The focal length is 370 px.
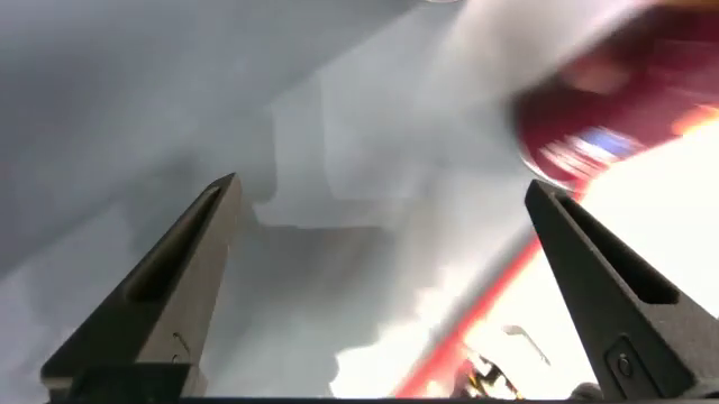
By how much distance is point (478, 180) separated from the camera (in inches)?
7.96

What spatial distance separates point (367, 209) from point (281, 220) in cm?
4.3

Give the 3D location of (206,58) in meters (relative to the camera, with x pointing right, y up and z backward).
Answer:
(-0.077, 0.077, -0.187)

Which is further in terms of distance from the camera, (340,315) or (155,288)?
(340,315)

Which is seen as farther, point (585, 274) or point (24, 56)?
point (24, 56)

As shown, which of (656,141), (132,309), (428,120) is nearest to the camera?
(132,309)

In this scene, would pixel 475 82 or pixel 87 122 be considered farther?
pixel 475 82

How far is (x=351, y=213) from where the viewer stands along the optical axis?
0.603ft

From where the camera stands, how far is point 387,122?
0.200 m

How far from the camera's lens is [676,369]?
67 mm

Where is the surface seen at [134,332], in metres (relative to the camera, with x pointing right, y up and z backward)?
(-0.043, -0.024, -0.071)

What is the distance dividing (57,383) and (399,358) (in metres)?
0.135

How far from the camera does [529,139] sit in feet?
0.664

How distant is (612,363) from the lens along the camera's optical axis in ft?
0.274

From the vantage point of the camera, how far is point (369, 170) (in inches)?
7.53

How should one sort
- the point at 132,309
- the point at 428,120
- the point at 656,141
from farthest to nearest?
1. the point at 428,120
2. the point at 656,141
3. the point at 132,309

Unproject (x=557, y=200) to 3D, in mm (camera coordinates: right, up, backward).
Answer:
(61, 3, -112)

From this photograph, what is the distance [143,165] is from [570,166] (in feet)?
0.687

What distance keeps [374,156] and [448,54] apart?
0.082 m

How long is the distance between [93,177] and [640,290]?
0.202m

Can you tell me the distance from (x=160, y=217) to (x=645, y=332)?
0.174 meters

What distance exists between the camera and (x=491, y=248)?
194 millimetres

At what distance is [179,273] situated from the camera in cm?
8.5
